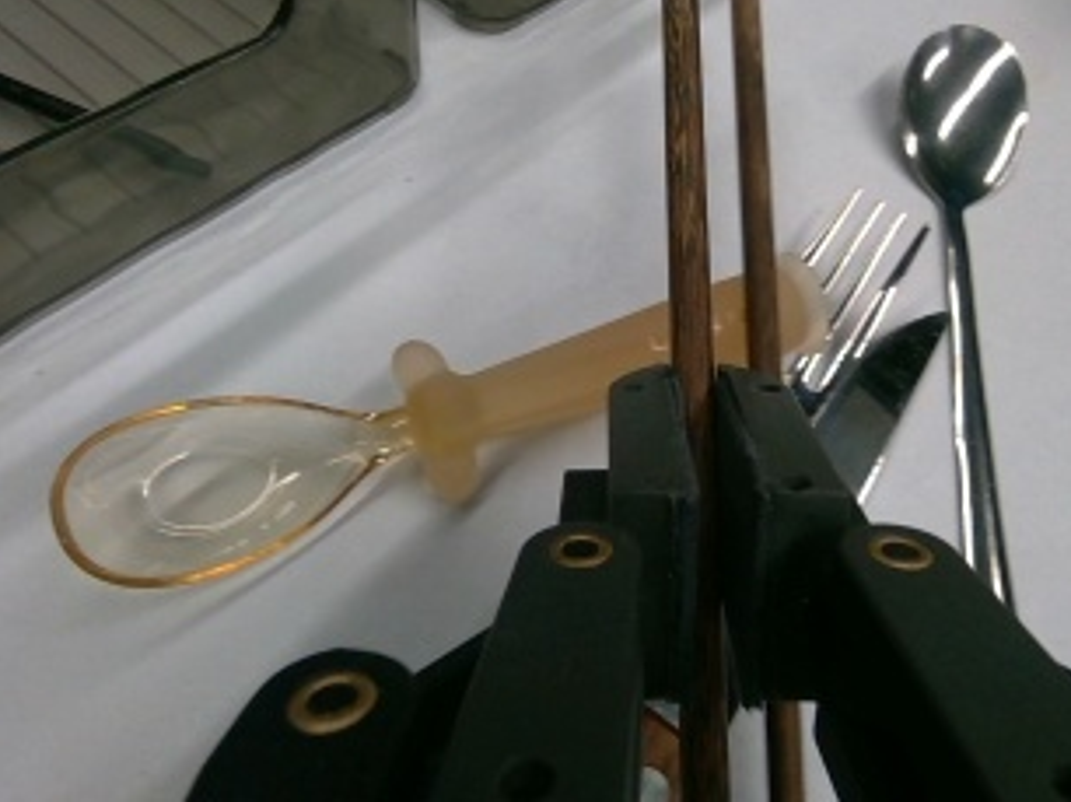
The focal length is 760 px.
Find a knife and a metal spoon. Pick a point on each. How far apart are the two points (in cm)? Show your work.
Knife: pixel (855, 422), depth ≈ 15.2 cm
Metal spoon: pixel (964, 92), depth ≈ 19.6 cm
Gap in the image plane ≈ 9.3 cm
Depth gap = 19.6 - 15.2 = 4.4 cm
Distance = √(gap in the image plane² + depth gap²) = √(9.3² + 4.4²) = 10.3 cm
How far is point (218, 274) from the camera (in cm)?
14.8
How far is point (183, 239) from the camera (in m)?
0.150
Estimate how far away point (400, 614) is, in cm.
12.2
